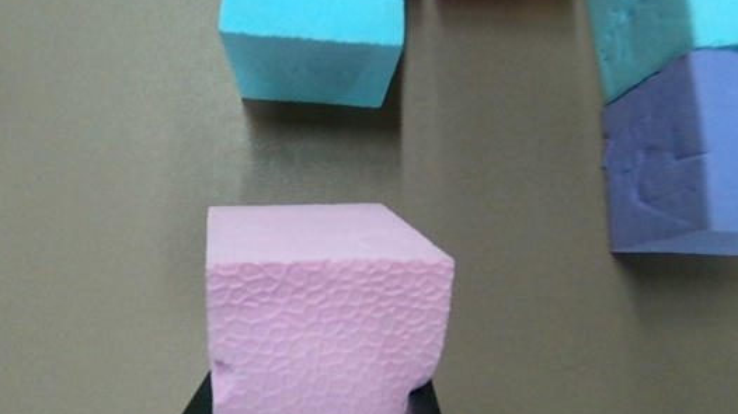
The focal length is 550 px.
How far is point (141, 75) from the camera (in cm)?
22.4
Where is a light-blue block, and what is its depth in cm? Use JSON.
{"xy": [312, 13], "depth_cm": 17.2}
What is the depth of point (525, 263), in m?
0.22
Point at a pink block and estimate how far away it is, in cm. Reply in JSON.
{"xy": [330, 296], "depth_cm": 12.7}
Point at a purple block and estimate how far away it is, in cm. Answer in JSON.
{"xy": [702, 136], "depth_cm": 17.5}
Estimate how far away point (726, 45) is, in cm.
17.9
